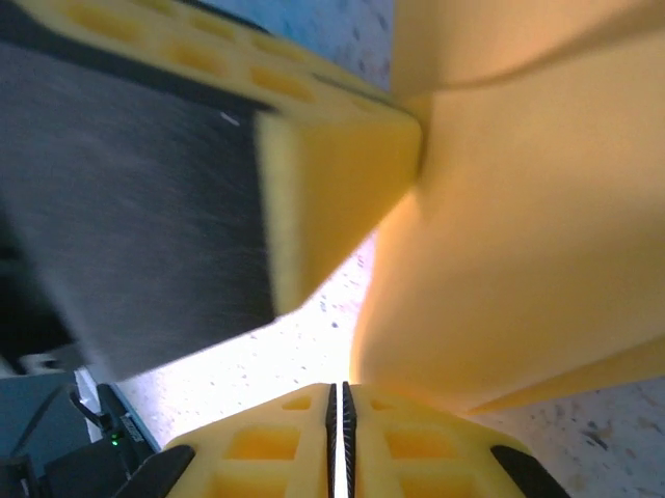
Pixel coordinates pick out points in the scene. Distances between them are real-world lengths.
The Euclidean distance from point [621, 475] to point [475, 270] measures 4 cm.
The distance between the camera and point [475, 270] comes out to 8 cm.
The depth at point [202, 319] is 6 cm.
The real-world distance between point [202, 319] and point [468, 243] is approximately 5 cm.
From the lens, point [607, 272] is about 6 cm away.
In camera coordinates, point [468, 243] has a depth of 8 cm.
